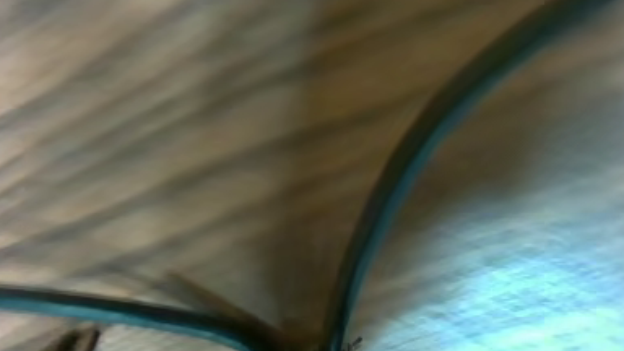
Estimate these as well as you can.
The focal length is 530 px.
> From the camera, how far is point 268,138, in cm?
Point 268,138 sits about 8.8 cm away.
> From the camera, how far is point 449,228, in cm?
Point 449,228 sits about 8.9 cm away.
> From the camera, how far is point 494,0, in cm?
Point 494,0 sits about 7.5 cm away.
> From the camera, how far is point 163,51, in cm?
Point 163,51 sits about 8.6 cm away.
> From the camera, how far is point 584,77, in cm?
Point 584,77 sits about 7.7 cm away.
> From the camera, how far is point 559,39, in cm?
Point 559,39 sits about 7.6 cm away.
